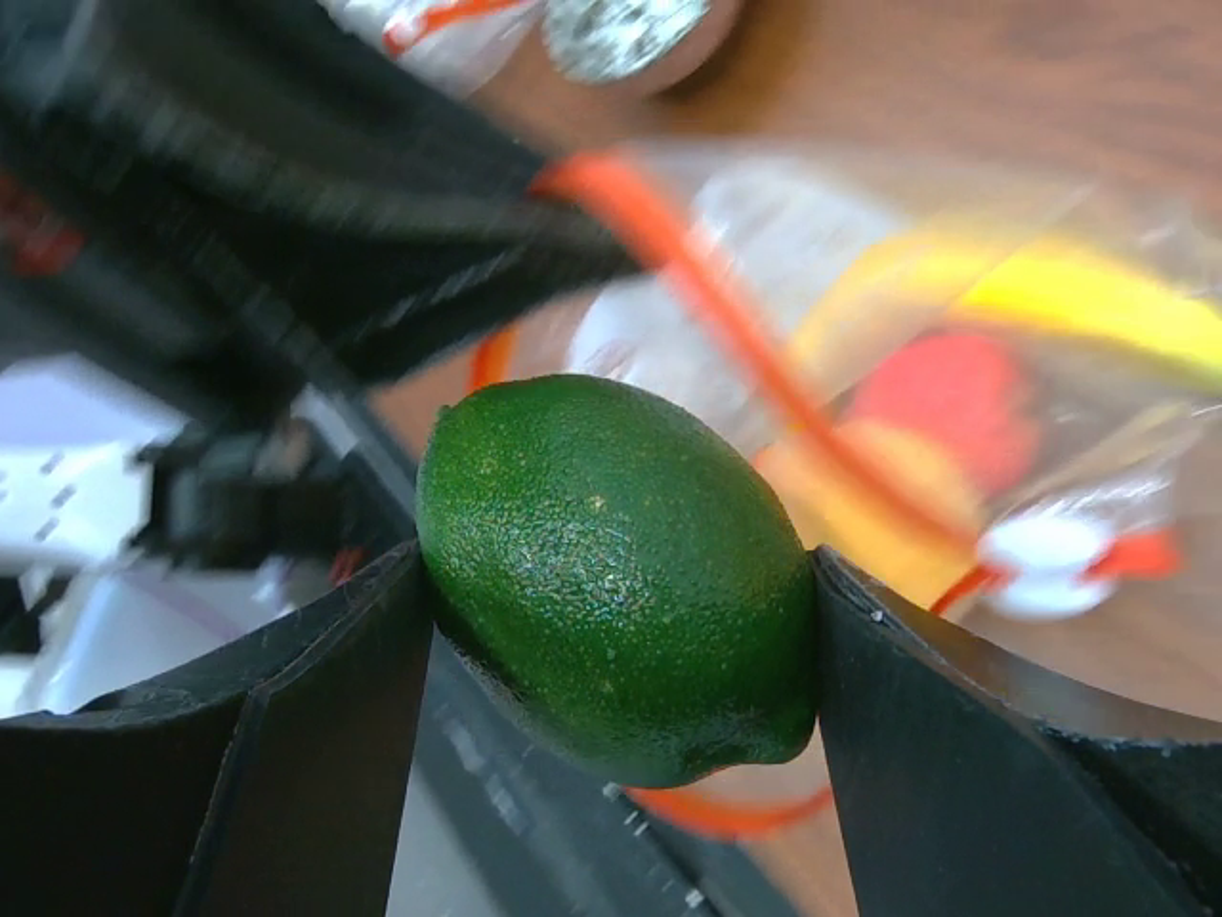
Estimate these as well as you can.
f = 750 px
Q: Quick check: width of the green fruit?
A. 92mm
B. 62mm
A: B. 62mm
